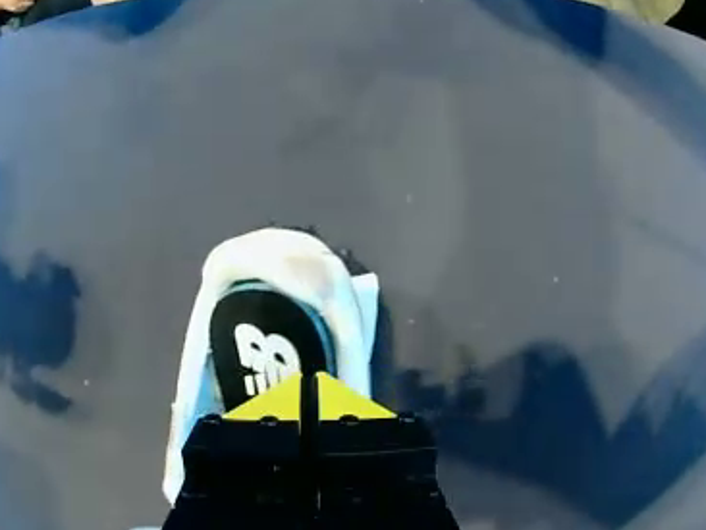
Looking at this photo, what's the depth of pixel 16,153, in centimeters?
31.0
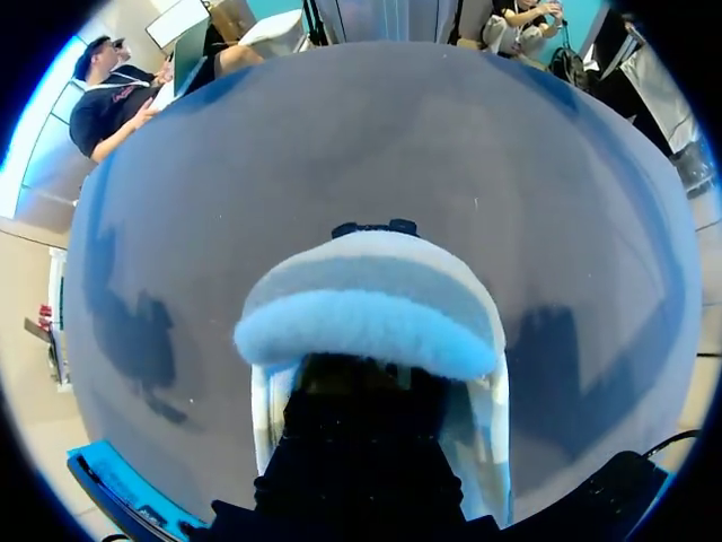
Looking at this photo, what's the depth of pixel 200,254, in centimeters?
16.7
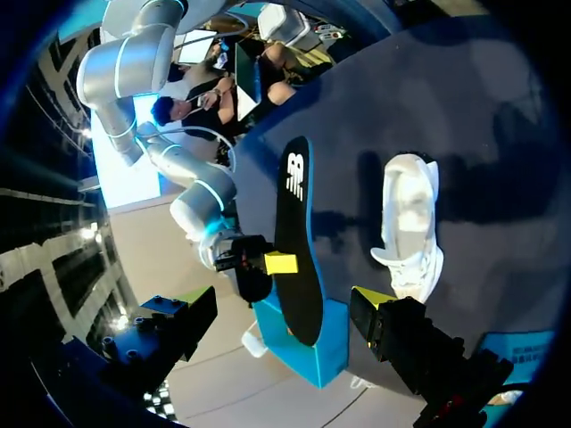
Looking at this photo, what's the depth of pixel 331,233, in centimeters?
49.4
